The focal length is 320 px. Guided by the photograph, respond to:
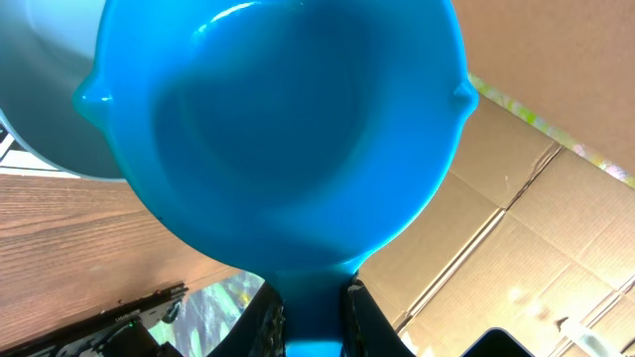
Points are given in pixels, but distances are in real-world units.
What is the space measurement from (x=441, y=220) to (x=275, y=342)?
87.3 cm

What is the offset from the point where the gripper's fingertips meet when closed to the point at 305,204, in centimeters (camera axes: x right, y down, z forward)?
(-0.4, -2.5, 1.2)

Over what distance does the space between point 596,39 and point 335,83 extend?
1.724ft

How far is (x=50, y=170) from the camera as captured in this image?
25.6 centimetres

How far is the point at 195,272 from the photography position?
66.2cm

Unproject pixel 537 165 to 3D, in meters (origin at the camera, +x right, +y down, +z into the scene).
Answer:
(0.556, -0.036, 0.813)

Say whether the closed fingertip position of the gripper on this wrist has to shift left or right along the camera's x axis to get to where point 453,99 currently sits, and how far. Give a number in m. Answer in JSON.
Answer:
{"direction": "right", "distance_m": 0.039}

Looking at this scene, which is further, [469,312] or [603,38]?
[469,312]

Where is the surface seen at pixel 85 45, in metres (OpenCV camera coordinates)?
(-0.146, -0.084, 0.199)

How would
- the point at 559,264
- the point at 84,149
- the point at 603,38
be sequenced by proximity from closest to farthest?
the point at 84,149 < the point at 603,38 < the point at 559,264

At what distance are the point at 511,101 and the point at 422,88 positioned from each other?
86.3 centimetres

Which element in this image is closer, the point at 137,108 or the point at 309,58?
the point at 137,108

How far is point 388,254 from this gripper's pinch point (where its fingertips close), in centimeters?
85.5

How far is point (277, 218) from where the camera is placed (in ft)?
0.33

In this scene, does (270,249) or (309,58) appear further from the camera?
(309,58)

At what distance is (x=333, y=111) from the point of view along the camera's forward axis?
118mm

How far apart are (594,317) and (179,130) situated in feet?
3.39

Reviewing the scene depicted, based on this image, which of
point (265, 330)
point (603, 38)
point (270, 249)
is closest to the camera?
point (265, 330)

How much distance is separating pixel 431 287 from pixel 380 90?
0.88 metres

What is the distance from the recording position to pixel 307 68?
116 millimetres

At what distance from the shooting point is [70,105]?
0.20 m

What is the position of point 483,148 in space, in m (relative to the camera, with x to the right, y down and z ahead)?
(0.437, -0.083, 0.850)

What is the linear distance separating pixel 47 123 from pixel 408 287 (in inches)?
34.73

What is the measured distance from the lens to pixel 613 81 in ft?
1.62

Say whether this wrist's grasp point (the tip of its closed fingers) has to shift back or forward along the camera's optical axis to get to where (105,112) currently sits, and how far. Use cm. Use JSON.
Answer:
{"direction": "back", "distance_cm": 1.7}

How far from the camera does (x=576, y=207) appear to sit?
78.6cm

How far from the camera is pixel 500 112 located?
84.1cm
